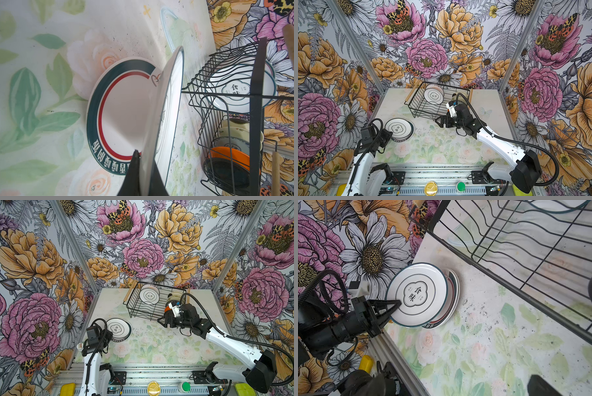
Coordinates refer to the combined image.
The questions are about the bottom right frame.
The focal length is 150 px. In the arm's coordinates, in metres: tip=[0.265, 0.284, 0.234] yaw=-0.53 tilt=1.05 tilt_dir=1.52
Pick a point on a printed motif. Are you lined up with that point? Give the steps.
Printed motif: pixel (418, 294)
Going straight down, the gripper lands at: (535, 373)
Offset right in the picture ≈ -0.250 m
Offset up in the picture ≈ 0.188 m
Picture right, in the arm's axes = (cos(yaw), sin(yaw)) = (cos(-0.53), sin(-0.53)) = (0.863, -0.506)
Picture up, in the arm's axes = (-sin(yaw), cos(yaw)) = (0.506, 0.863)
Move = offset right * picture right + offset up * picture up = -0.250 * (0.863, -0.506) + 0.188 * (0.506, 0.863) = (-0.121, 0.289) m
Goal = tip + move = (0.265, 0.284) + (-0.121, 0.289) = (0.144, 0.573) m
Length of the move = sqrt((-0.121)^2 + 0.289^2) = 0.313 m
Lined up (within 0.02 m)? 0.313 >= 0.02, so no
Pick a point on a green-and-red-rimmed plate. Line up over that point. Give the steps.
Green-and-red-rimmed plate: pixel (454, 294)
Going straight down, the gripper lands at: (535, 373)
Offset right in the picture ≈ -0.164 m
Offset up in the picture ≈ 0.183 m
Picture right, in the arm's axes = (cos(yaw), sin(yaw)) = (cos(-0.53), sin(-0.53)) = (0.863, -0.506)
Picture up, in the arm's axes = (-sin(yaw), cos(yaw)) = (0.506, 0.863)
Move = offset right * picture right + offset up * picture up = -0.164 * (0.863, -0.506) + 0.183 * (0.506, 0.863) = (-0.049, 0.241) m
Goal = tip + move = (0.265, 0.284) + (-0.049, 0.241) = (0.216, 0.525) m
Length of the move = sqrt((-0.049)^2 + 0.241^2) = 0.246 m
Lined up already (within 0.02 m)? 0.246 >= 0.02, so no
